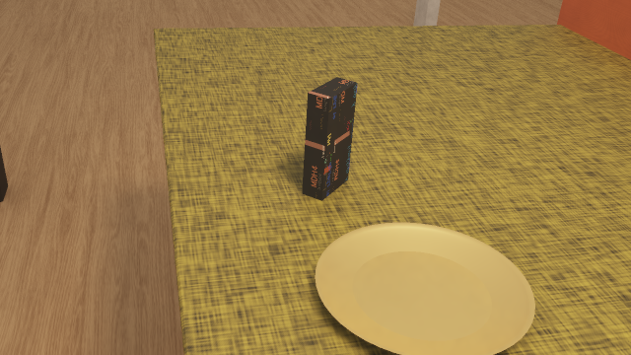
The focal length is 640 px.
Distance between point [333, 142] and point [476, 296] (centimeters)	22
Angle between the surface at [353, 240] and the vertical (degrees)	67
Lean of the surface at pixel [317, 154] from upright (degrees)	0
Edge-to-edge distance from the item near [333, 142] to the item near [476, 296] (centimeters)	8
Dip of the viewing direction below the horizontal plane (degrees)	29
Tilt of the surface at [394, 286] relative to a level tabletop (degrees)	0
